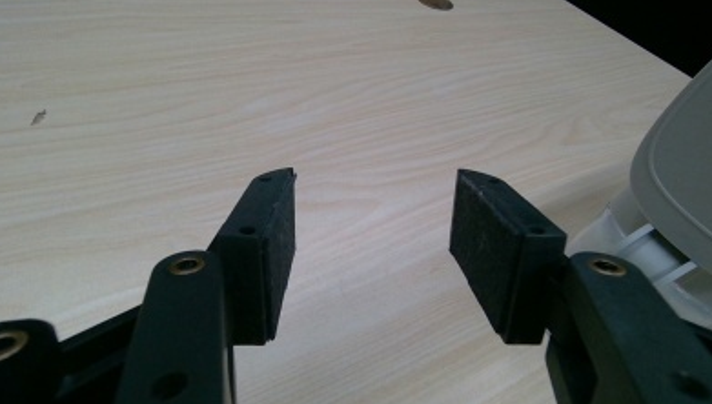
How much further from the lens than the point at (x=589, y=313) is the point at (x=396, y=102)? (Unit: centimetres) 28.3
What's the range from the camera to the point at (x=17, y=121)? (Unit: centimetres) 25.6
Can you tell me which is farther away, the point at (x=436, y=173) or the point at (x=111, y=270)? point at (x=436, y=173)
Find the depth of the point at (x=561, y=181). (Unit: centimetres) 32.2
Range to the point at (x=284, y=384)? (Unit: centimetres) 18.4
Between the point at (x=561, y=181) and the point at (x=17, y=121), what's the distance? (Unit: centimetres) 39.8
Find the real distance, not the image one, between the point at (x=396, y=102) and the point at (x=284, y=384). (Unit: centimetres) 24.8
